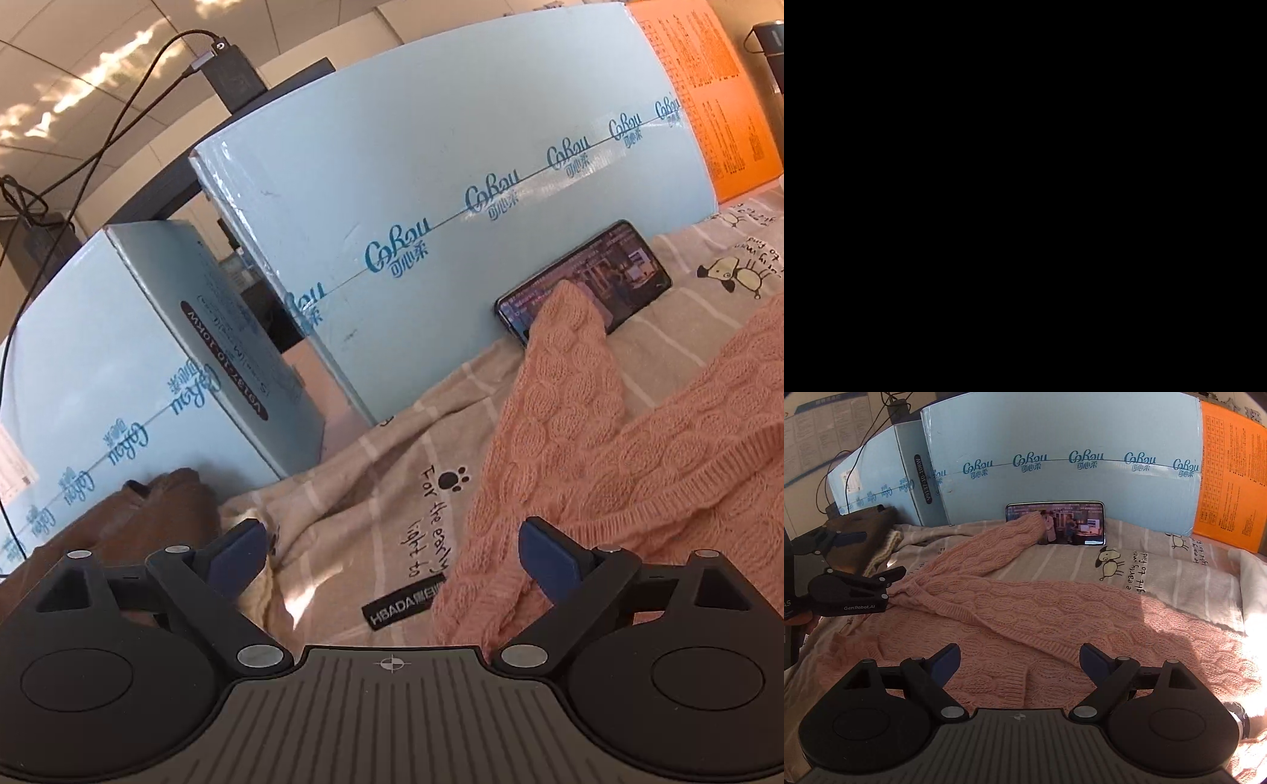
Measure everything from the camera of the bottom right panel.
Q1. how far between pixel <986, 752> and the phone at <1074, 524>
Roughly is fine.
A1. 352 millimetres

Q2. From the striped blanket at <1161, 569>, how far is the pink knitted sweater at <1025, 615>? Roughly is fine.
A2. 181 millimetres

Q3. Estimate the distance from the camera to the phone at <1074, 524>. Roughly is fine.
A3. 346 millimetres

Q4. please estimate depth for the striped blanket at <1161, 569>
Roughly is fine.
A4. 242 millimetres

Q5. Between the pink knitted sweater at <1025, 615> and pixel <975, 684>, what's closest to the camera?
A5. pixel <975, 684>

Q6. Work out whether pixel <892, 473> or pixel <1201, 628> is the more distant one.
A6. pixel <892, 473>

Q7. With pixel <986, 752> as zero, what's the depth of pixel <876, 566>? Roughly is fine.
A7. 332 millimetres

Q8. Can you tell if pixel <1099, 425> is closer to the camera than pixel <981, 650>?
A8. no

